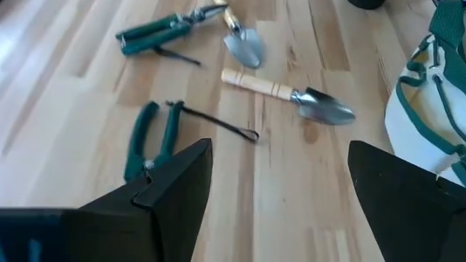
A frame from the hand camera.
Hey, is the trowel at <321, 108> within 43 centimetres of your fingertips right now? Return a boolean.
True
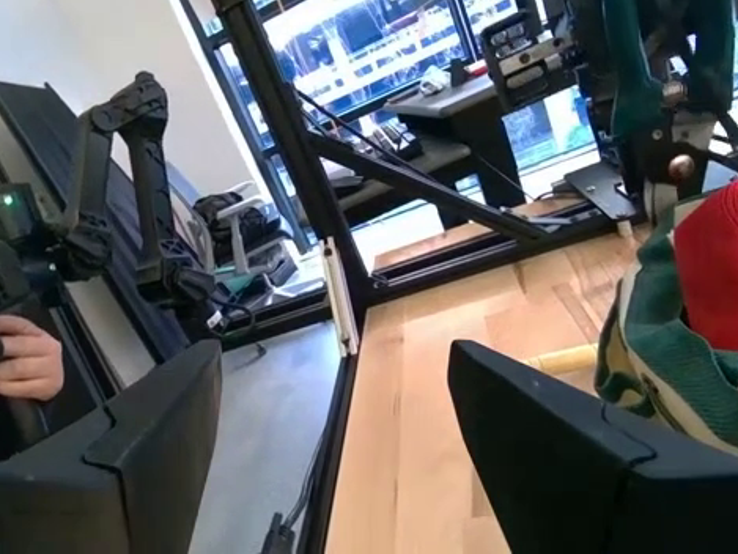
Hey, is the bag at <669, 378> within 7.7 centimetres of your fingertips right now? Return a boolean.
False
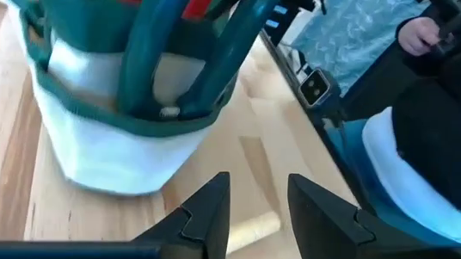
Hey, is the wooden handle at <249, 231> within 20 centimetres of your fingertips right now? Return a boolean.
True
